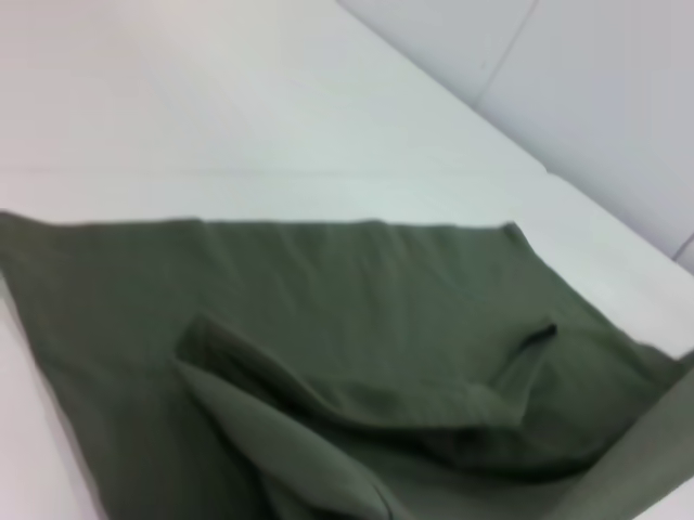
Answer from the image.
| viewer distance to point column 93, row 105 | 21.1 inches |
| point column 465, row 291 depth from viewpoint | 22.0 inches |
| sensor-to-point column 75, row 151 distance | 18.6 inches |
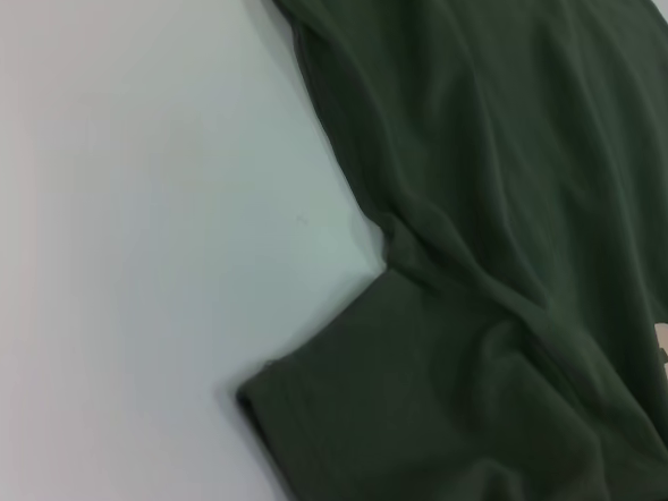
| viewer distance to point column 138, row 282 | 7.9 inches |
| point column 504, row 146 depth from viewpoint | 14.2 inches |
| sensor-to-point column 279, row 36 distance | 12.2 inches |
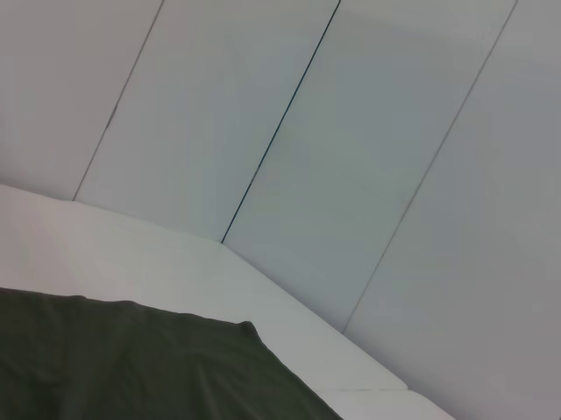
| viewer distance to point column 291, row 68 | 48.5 inches |
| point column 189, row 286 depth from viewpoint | 33.8 inches |
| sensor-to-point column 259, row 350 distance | 28.4 inches |
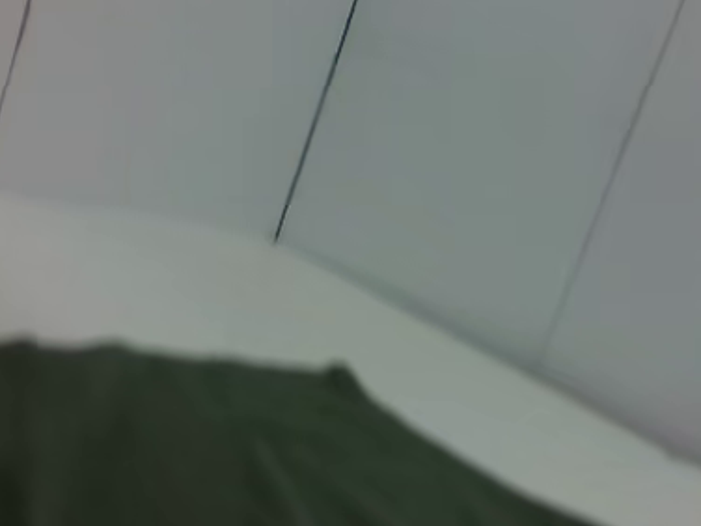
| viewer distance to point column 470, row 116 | 48.4 inches |
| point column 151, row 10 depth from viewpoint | 45.8 inches |
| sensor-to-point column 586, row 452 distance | 36.4 inches |
